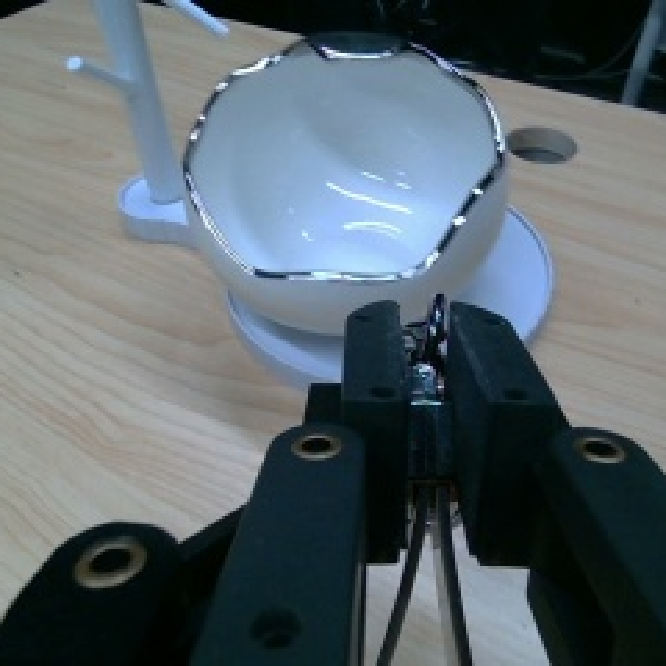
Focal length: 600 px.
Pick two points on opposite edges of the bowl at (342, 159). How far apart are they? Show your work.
Physical size: about 12.6 cm
Opposite edges: (192, 220), (503, 139)
Apparent size = sqrt((503 - 192)^2 + (220 - 139)^2) = 321 px
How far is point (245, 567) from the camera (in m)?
0.053
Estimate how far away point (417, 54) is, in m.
0.252
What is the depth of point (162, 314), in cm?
30.8
